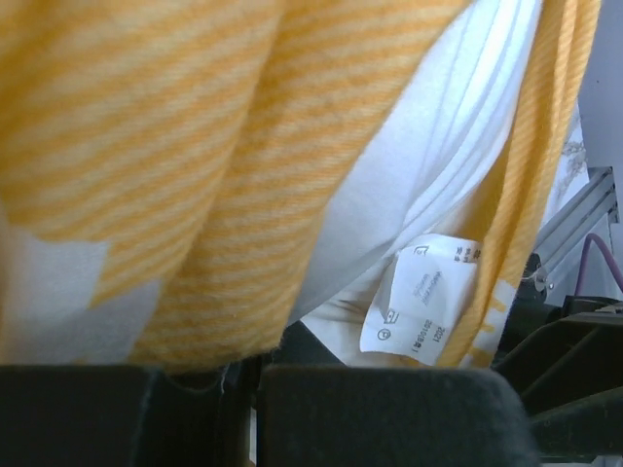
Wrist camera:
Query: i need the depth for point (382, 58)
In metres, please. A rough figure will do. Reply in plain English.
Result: About 0.07 m.
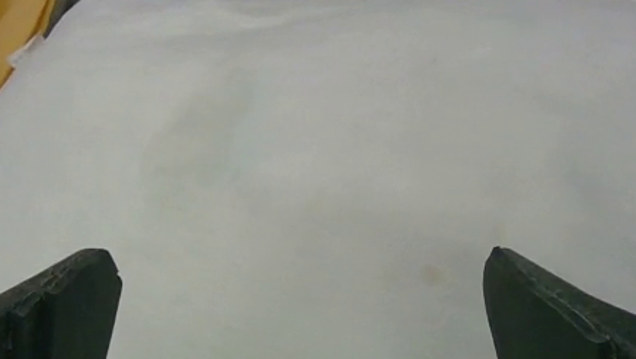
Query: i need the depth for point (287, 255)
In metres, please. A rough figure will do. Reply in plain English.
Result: About 0.26 m.
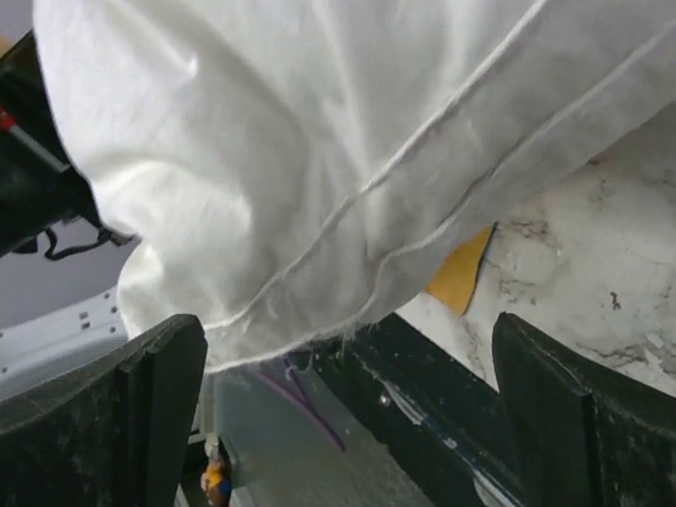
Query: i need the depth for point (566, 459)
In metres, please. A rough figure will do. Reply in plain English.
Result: About 0.09 m.
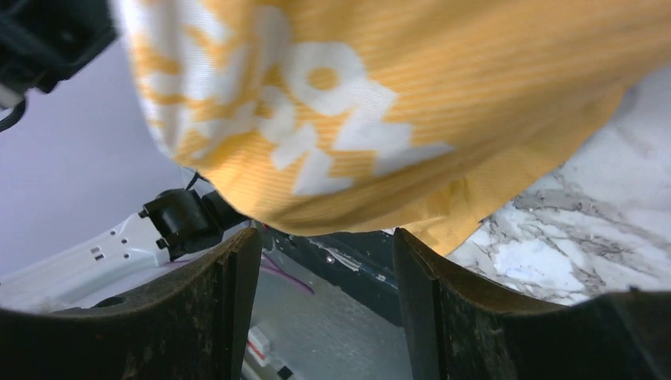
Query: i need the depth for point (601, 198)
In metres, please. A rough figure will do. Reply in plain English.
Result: About 0.20 m.
